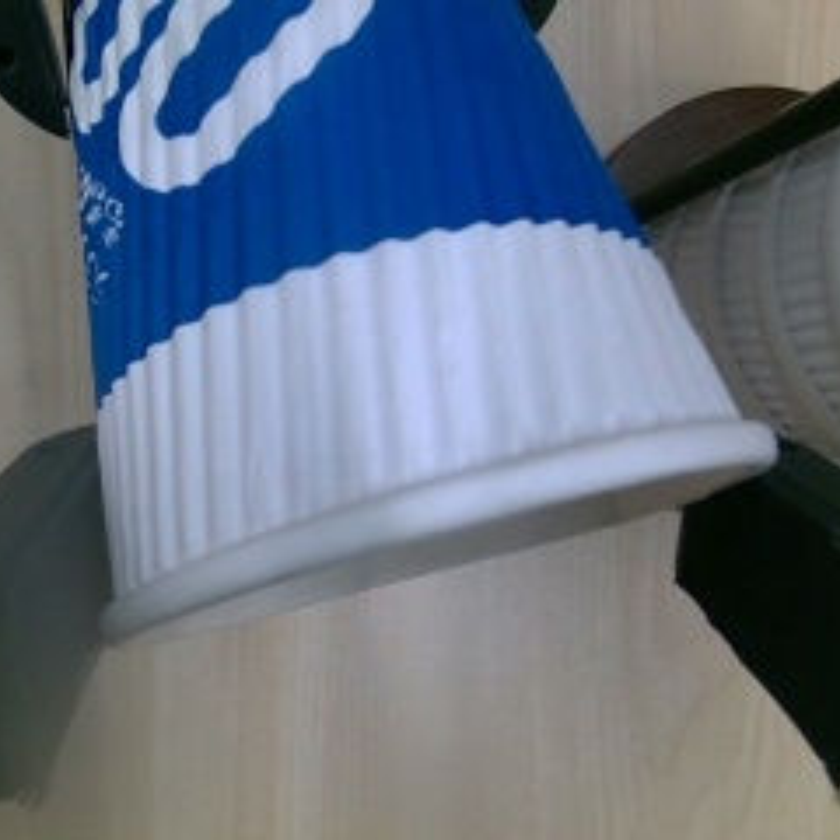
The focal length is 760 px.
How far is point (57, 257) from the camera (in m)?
0.169
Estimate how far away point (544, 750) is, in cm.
18.7
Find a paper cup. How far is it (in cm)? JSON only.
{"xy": [411, 390], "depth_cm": 5.1}
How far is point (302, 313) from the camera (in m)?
0.054
